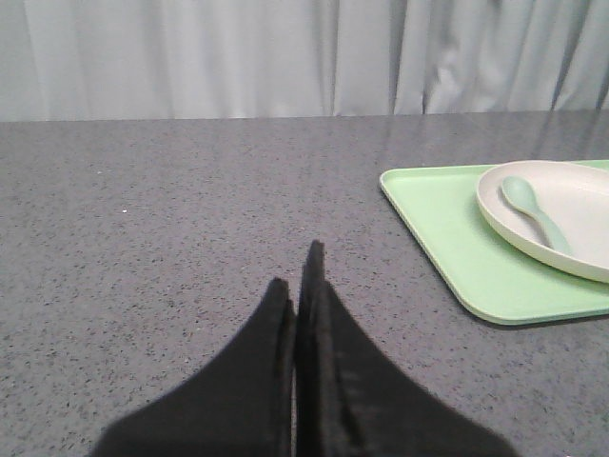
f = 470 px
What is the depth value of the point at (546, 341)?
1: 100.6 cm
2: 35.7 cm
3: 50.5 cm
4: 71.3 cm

2

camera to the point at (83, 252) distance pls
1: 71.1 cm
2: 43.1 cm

2

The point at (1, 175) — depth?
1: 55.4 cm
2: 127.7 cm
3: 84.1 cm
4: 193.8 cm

1

